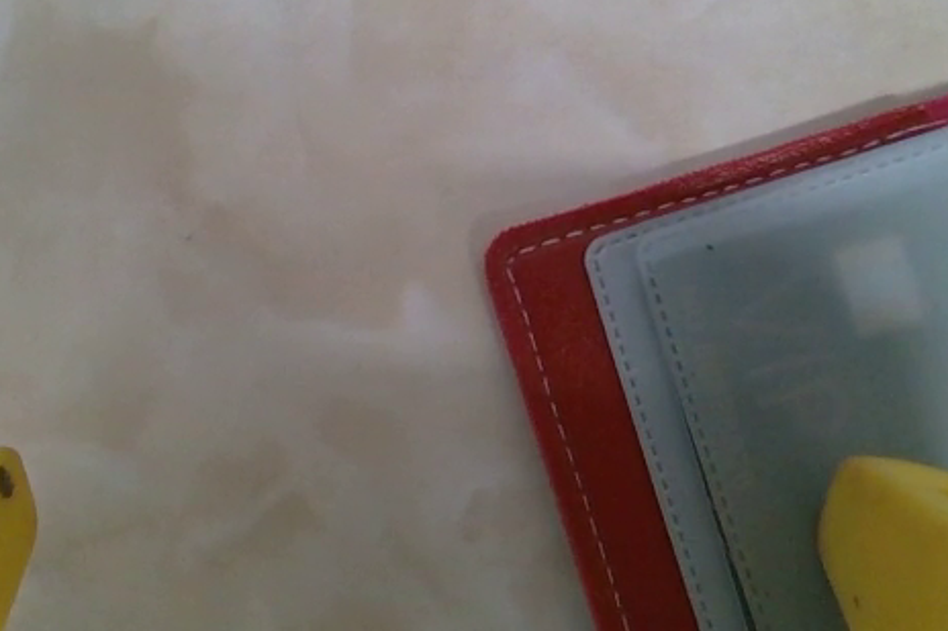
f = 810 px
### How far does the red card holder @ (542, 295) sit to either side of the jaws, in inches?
right 0.6 in

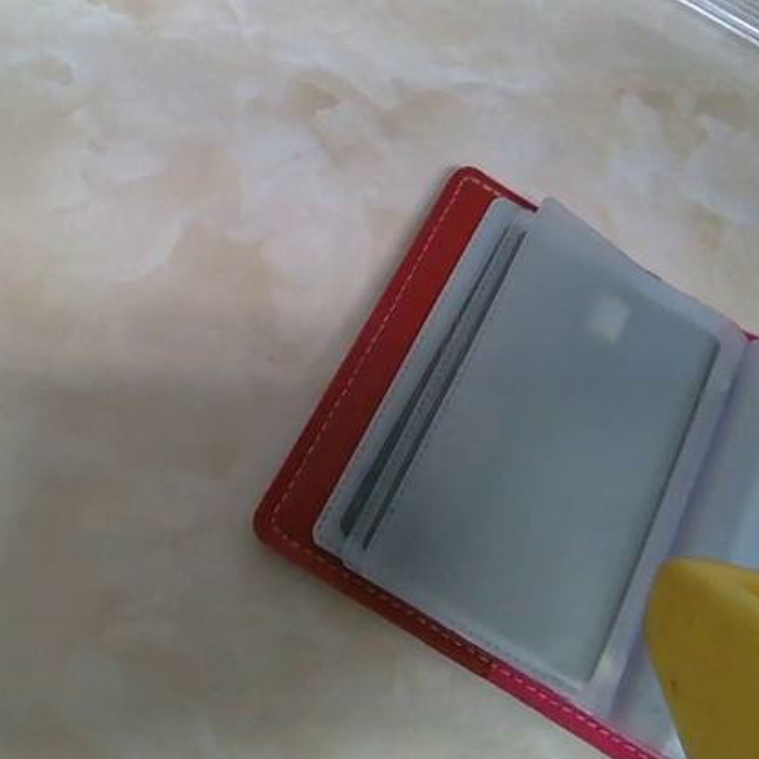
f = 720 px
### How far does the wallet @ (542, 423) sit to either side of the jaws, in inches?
right 2.3 in

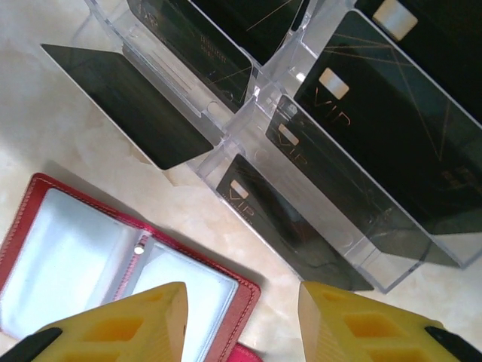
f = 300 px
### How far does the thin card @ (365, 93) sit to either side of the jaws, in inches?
right 1.6 in

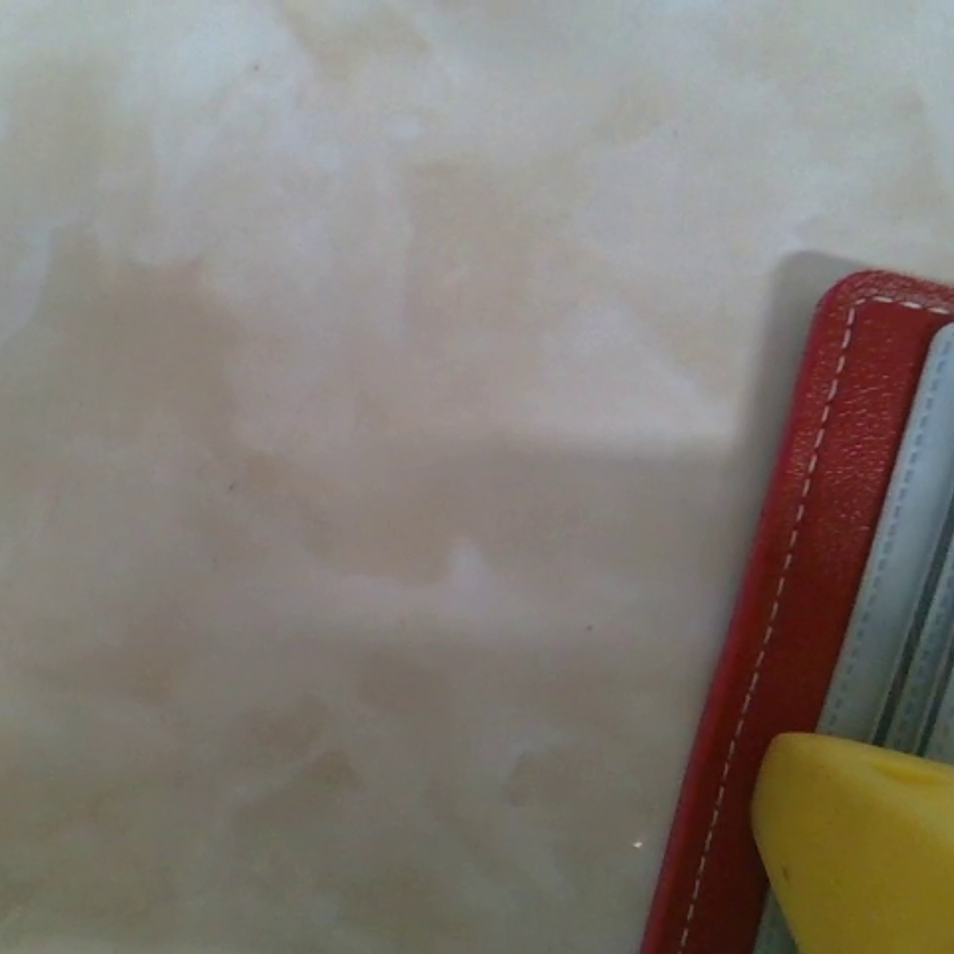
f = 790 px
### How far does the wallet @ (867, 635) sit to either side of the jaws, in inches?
right 2.3 in

